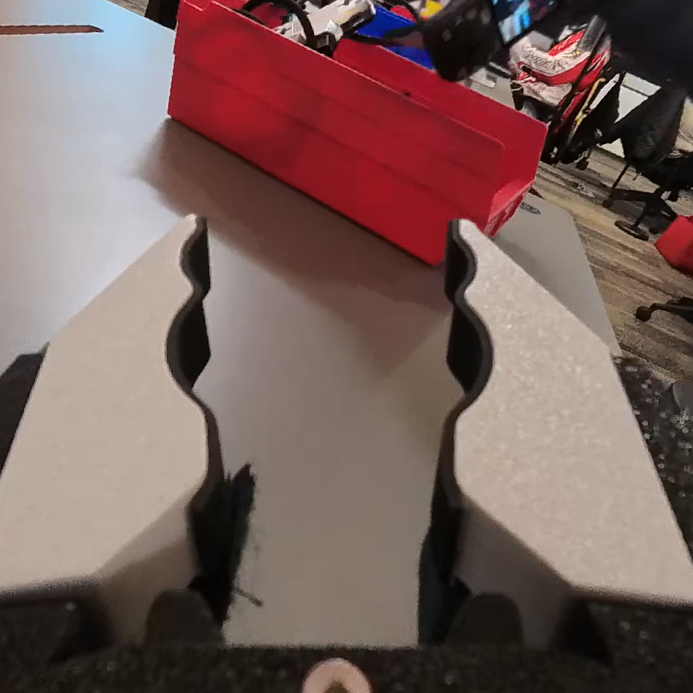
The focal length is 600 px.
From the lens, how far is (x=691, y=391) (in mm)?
469

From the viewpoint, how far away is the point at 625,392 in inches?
3.45

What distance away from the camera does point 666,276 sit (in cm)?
353.8

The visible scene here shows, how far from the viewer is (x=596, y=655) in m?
0.063

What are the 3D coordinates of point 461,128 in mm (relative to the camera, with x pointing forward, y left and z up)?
(380, -75, 144)

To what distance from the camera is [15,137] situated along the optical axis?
359 millimetres

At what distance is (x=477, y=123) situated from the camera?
22.43 inches

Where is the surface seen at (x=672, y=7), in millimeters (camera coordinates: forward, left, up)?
(423, -239, 251)

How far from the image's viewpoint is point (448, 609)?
0.706ft

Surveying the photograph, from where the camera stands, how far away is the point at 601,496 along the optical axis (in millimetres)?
74

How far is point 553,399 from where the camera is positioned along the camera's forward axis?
8.7cm

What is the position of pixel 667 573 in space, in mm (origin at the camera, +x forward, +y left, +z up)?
(67, -34, -23)

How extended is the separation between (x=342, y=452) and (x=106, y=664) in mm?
202
